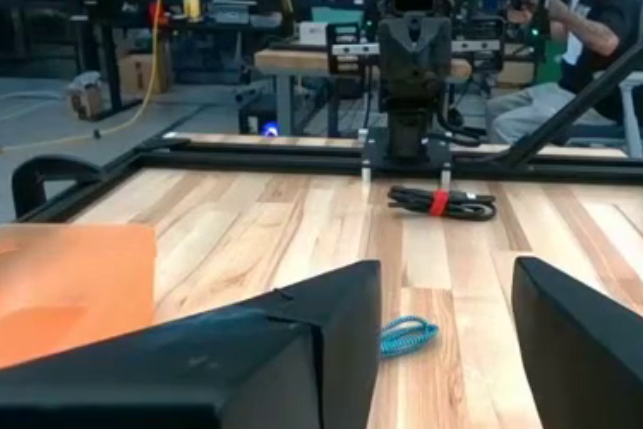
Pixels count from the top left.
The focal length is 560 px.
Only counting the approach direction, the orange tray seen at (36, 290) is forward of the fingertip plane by 271 millimetres.
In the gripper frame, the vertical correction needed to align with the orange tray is 162 millimetres down.
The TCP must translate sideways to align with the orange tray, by 285 millimetres to the left.
